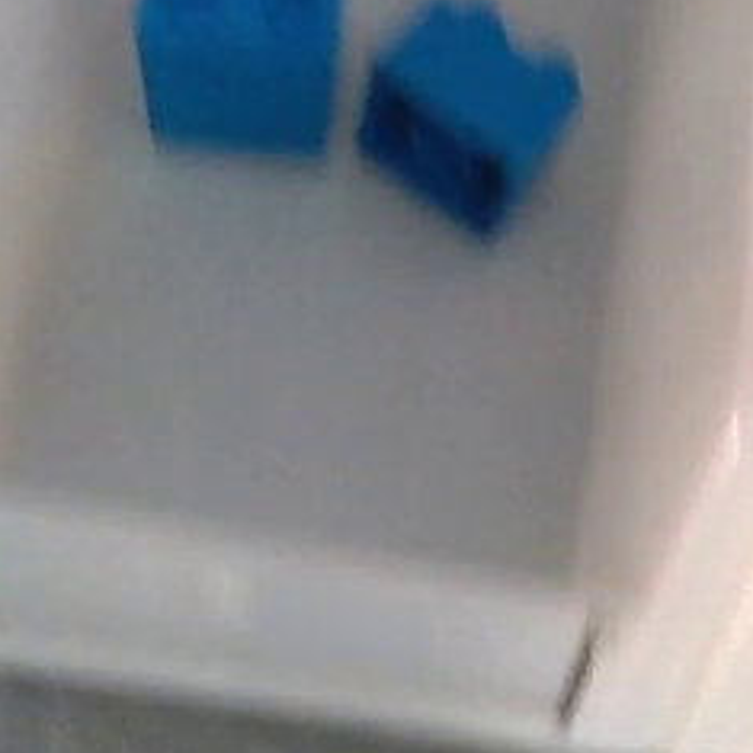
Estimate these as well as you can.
> please estimate depth for the blue lego located at column 469, row 113
approximately 204 mm
> From this photo, how wide is the blue lego located at column 469, row 113?
approximately 32 mm
